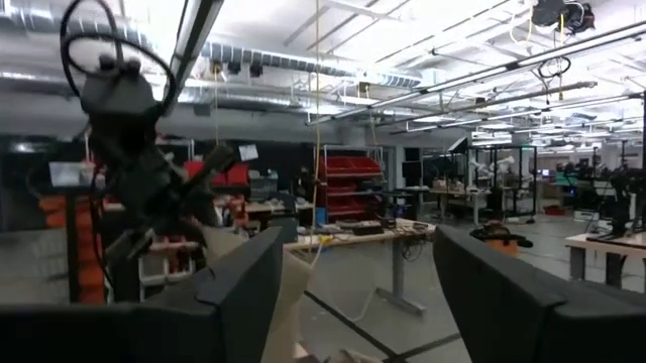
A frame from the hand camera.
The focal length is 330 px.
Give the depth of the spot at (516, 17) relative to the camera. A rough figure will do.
around 3.8 m
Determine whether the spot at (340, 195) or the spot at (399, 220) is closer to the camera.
the spot at (399, 220)
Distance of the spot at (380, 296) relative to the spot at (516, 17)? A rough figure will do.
around 3.6 m
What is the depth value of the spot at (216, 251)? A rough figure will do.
around 0.4 m
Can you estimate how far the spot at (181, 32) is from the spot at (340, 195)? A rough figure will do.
around 3.4 m
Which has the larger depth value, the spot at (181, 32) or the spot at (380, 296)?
the spot at (380, 296)
